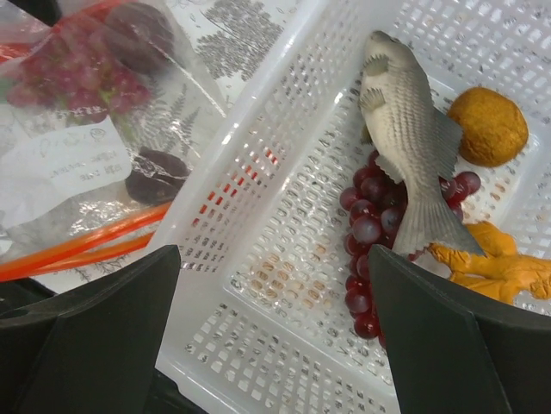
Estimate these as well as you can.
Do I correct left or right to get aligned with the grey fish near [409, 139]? right
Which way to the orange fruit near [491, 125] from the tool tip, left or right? right
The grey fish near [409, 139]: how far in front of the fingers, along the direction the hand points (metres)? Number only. 0.116
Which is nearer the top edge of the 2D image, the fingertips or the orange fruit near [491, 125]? the orange fruit near [491, 125]
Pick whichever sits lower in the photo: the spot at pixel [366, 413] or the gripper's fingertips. the spot at pixel [366, 413]
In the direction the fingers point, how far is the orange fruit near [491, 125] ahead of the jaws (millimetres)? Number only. 141
